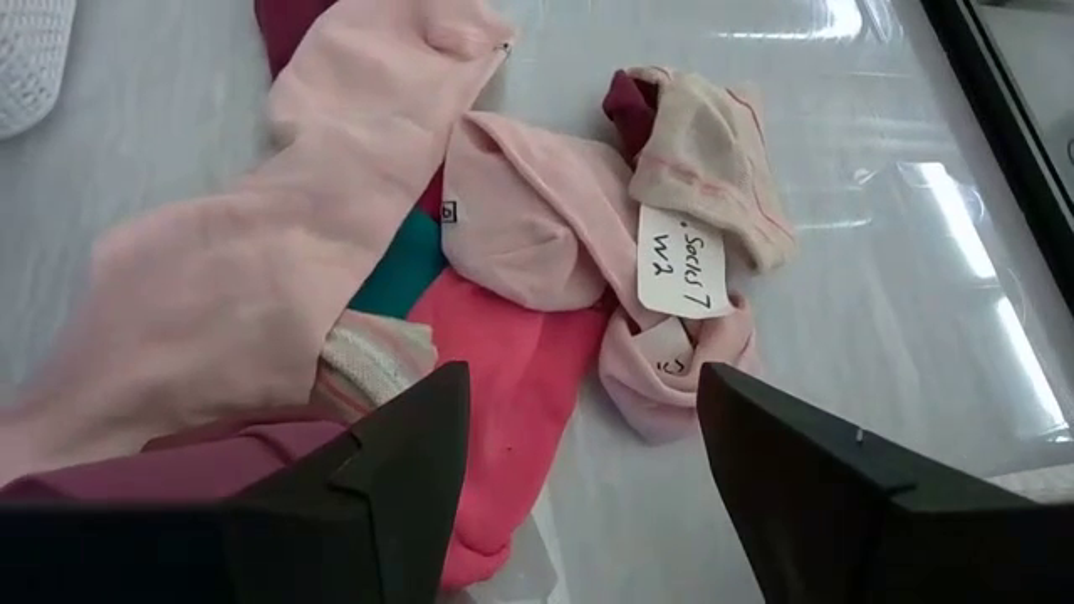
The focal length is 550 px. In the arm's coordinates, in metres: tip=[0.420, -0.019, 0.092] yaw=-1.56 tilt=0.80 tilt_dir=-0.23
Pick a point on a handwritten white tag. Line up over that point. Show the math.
Handwritten white tag: pixel (680, 260)
Where the gripper would land: (513, 447)
Gap right in the picture ≈ 0.058 m
Gap up in the picture ≈ 0.066 m
Picture right, in the arm's axes = (cos(yaw), sin(yaw)) = (cos(-1.56), sin(-1.56)) = (0.011, -1.000)
Picture up, in the arm's axes = (-sin(yaw), cos(yaw)) = (1.000, 0.011)
Move = gap right × picture right + gap up × picture up = 0.058 × (0.011, -1.000) + 0.066 × (1.000, 0.011) = (0.067, -0.057) m
Goal = tip + move = (0.420, -0.019) + (0.067, -0.057) = (0.487, -0.076) m
Length of the move = √(0.067² + (-0.057)²) = 0.088 m
Lined up before moving (within 0.02 m)? 0.088 ≥ 0.02, so no
